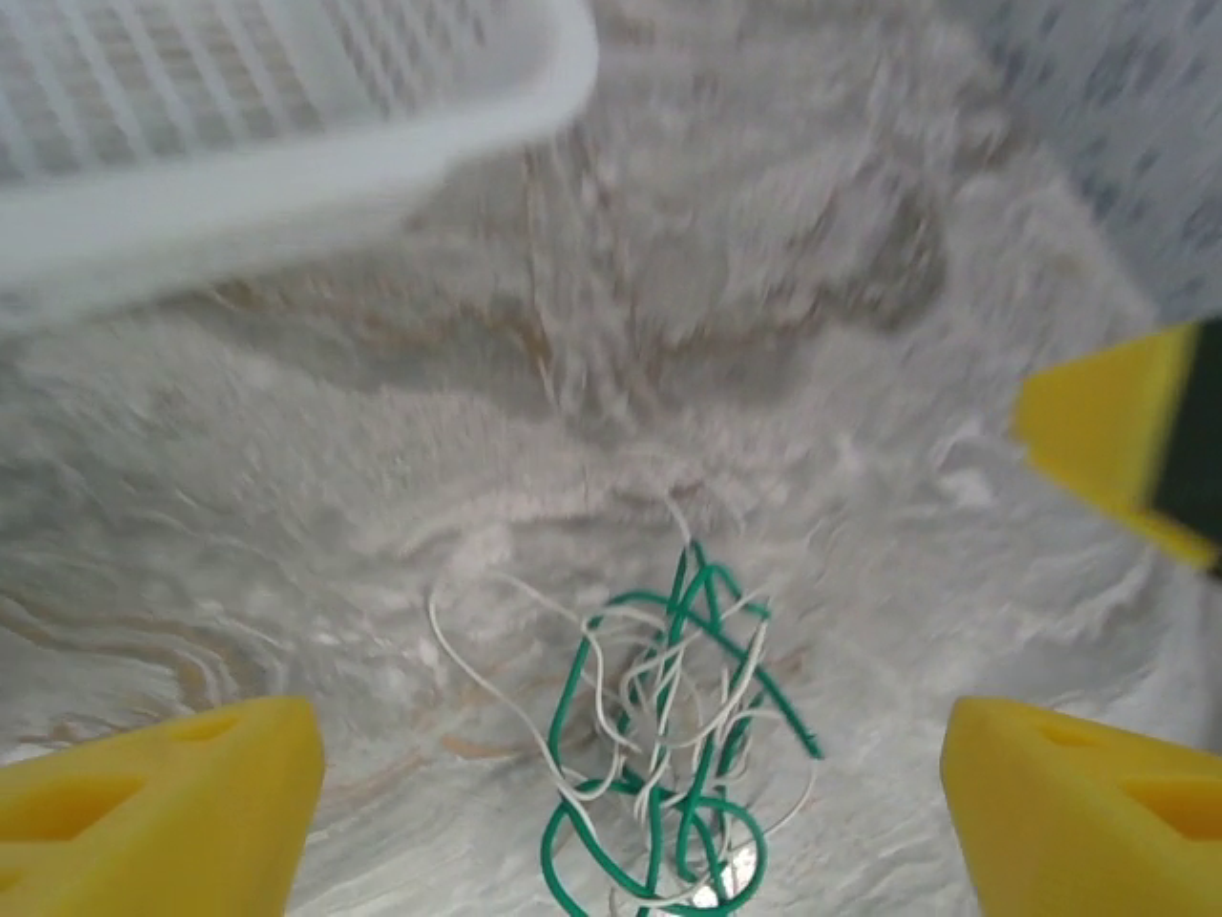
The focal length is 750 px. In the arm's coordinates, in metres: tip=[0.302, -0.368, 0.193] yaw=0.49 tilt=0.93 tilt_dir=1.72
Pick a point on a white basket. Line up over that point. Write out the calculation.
White basket: pixel (193, 142)
Where the gripper would land: (417, 767)
Gap right in the picture ≈ -0.099 m
Gap up in the picture ≈ 0.195 m
Picture right, in the arm's axes = (cos(yaw), sin(yaw)) = (cos(0.49), sin(0.49)) = (0.882, 0.471)
Picture up, in the arm's axes = (-sin(yaw), cos(yaw)) = (-0.471, 0.882)
Move = gap right × picture right + gap up × picture up = -0.099 × (0.882, 0.471) + 0.195 × (-0.471, 0.882) = (-0.179, 0.125) m
Target = tip + move = (0.302, -0.368) + (-0.179, 0.125) = (0.123, -0.243) m
Distance to move = √((-0.179)² + 0.125²) = 0.218 m
Lined up before the move (within 0.02 m)? 0.218 ≥ 0.02, so no
